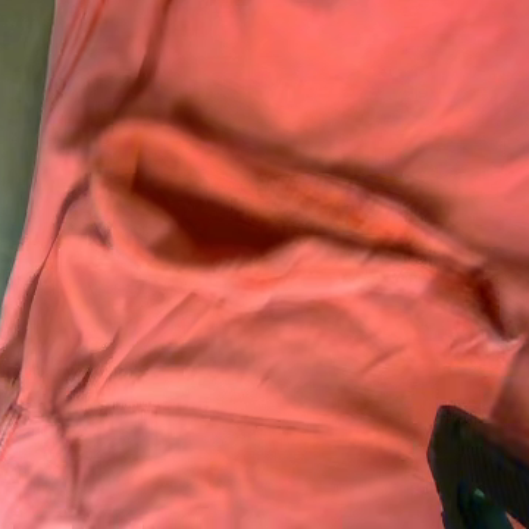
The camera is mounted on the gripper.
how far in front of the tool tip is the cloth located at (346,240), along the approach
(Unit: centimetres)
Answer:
About 10 cm
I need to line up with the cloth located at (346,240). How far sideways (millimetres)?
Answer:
57 mm to the right
